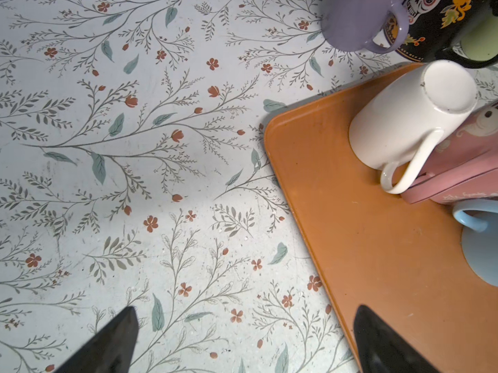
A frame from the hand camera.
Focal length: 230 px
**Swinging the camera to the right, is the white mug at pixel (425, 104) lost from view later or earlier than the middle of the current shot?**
Later

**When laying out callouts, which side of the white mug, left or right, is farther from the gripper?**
Right

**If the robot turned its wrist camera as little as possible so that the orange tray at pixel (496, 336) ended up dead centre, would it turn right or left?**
Right

